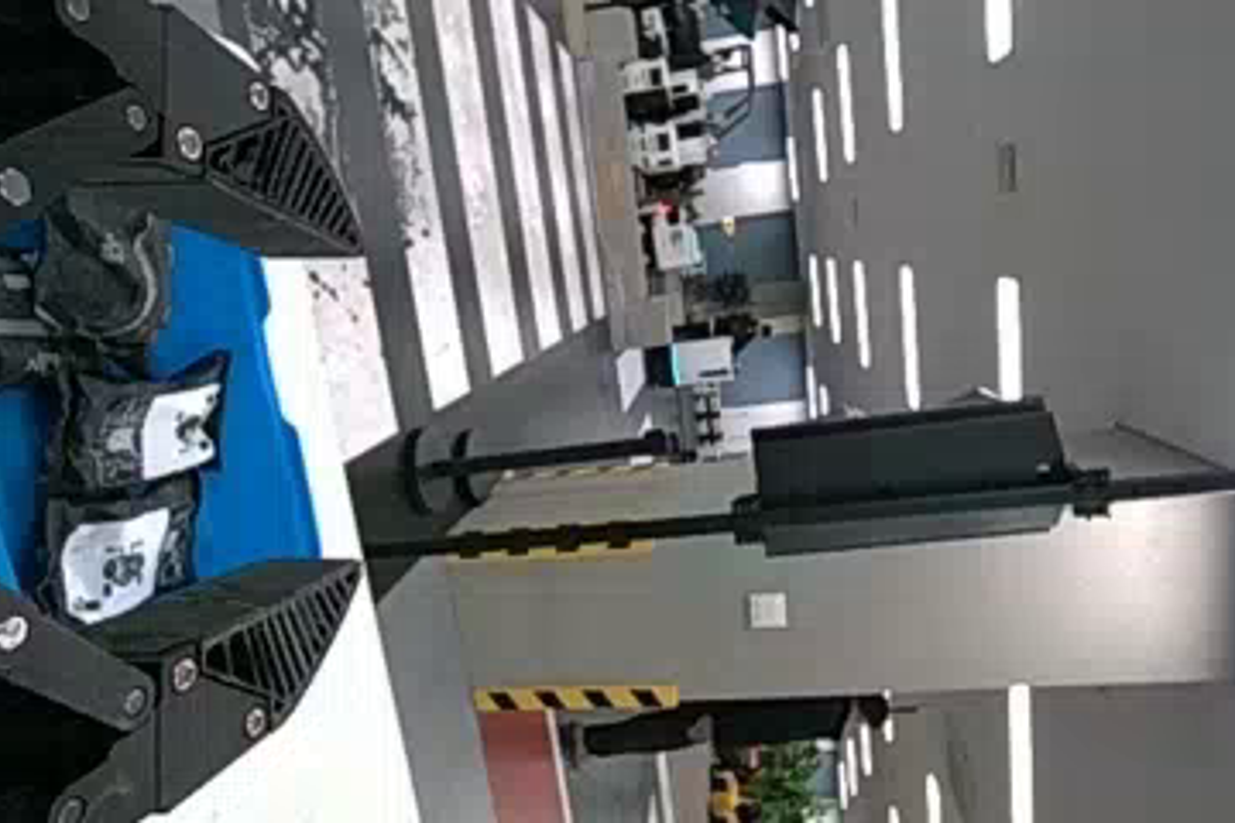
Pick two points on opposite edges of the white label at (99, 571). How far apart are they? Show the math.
True span ≈ 5.2 cm
Endpoints: (64, 579), (158, 559)
Span in pixels = √((158 − 64)² + (579 − 559)²) = 96 px
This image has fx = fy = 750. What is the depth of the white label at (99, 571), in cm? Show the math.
Depth = focal length × true span / span in pixels = 750 × 5.2 / 96 = 40.6 cm
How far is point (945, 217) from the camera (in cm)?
535.8
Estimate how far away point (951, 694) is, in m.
6.251
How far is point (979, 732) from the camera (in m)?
5.555
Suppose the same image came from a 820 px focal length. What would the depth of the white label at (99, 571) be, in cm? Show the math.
Depth = focal length × true span / span in pixels = 820 × 5.2 / 96 = 44.4 cm
